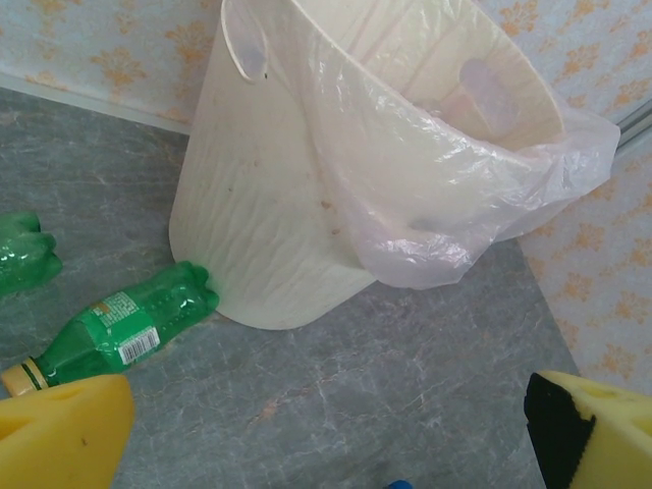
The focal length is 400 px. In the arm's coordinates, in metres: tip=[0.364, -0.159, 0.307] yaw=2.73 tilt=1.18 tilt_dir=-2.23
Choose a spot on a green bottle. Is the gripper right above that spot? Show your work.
Green bottle: at (122, 326)
Spot straight below the gripper: below the image
Gap right in the image ≈ -0.043 m
Gap up in the image ≈ 0.106 m
Image right, in the arm's axes = (cos(yaw), sin(yaw)) = (cos(2.73), sin(2.73)) = (-0.916, 0.400)
Image up, in the arm's axes = (-sin(yaw), cos(yaw)) = (-0.400, -0.916)
Move = gap right · image right + gap up · image up = -0.043 · (-0.916, 0.400) + 0.106 · (-0.400, -0.916) = (-0.003, -0.114) m
New position = tip + move = (0.364, -0.159) + (-0.003, -0.114) = (0.361, -0.273) m
Distance to move = √((-0.003)² + (-0.114)²) = 0.114 m
Lined up (within 0.02 m)? 0.114 ≥ 0.02, so no
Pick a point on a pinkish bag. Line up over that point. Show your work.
Pinkish bag: at (448, 194)
Spot straight below the gripper: below the image
Gap right in the image ≈ 0.079 m
Gap up in the image ≈ 0.115 m
Image right, in the arm's axes = (cos(yaw), sin(yaw)) = (cos(2.73), sin(2.73)) = (-0.916, 0.400)
Image up, in the arm's axes = (-sin(yaw), cos(yaw)) = (-0.400, -0.916)
Move = gap right · image right + gap up · image up = 0.079 · (-0.916, 0.400) + 0.115 · (-0.400, -0.916) = (-0.118, -0.074) m
New position = tip + move = (0.364, -0.159) + (-0.118, -0.074) = (0.246, -0.233) m
Distance to move = √((-0.118)² + (-0.074)²) = 0.139 m
Lined up before the move (within 0.02 m)? 0.139 ≥ 0.02, so no
